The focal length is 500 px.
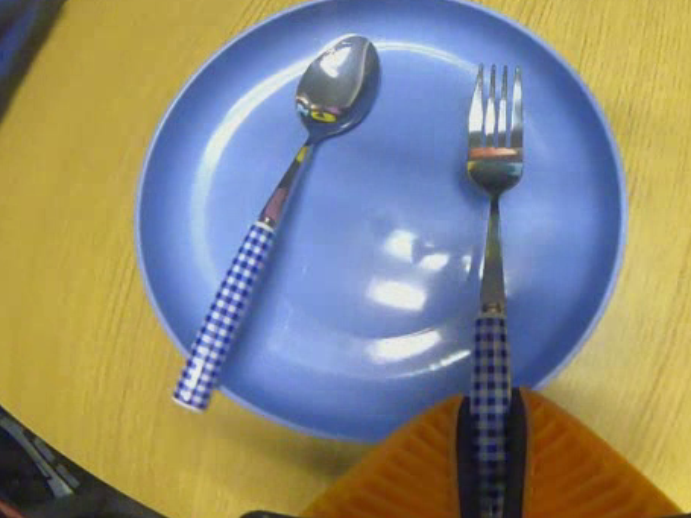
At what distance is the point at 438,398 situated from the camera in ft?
0.626

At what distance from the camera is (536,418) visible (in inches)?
4.78

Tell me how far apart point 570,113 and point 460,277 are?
0.298 ft

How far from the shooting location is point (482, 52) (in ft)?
0.649

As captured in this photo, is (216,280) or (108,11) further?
(108,11)

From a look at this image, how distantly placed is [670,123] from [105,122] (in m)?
0.302

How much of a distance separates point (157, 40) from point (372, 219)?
0.184 m

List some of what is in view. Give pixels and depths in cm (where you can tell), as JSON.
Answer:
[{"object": "plate", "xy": [377, 351], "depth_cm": 20.3}, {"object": "fork", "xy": [494, 245]}, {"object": "spoon", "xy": [336, 85], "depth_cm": 20.4}]

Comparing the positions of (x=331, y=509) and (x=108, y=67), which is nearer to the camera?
(x=331, y=509)

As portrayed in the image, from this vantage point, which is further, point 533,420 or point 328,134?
point 328,134

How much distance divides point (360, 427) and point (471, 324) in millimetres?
66

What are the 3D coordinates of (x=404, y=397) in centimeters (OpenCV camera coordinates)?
(2.1, 6.4, 19.5)

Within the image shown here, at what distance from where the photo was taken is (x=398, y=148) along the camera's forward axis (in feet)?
0.689

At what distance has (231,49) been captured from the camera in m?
0.206

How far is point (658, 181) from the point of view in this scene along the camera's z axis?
0.624ft

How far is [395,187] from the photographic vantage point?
20.9 centimetres

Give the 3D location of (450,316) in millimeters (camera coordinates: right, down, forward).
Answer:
(41, 27, 198)

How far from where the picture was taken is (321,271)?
21.2 cm
